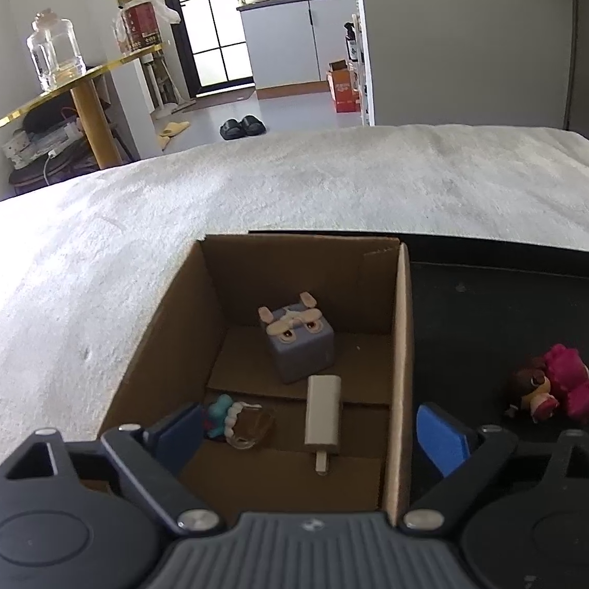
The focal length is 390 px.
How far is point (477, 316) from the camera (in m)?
0.32
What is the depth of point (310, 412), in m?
0.24
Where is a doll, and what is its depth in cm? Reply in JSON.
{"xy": [555, 385], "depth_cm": 23.8}
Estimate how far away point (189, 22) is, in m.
2.42
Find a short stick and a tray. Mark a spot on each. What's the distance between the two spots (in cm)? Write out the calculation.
Short stick: pixel (323, 416), depth: about 23.3 cm
Tray: pixel (524, 302), depth: about 32.1 cm
Gap across the image: about 20.6 cm
Depth gap = 32.1 - 23.3 = 8.8 cm
Distance = sqrt(gap across the image^2 + depth gap^2) = sqrt(20.6^2 + 8.8^2) = 22.4 cm
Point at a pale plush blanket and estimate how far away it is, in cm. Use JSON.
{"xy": [368, 189], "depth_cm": 51.6}
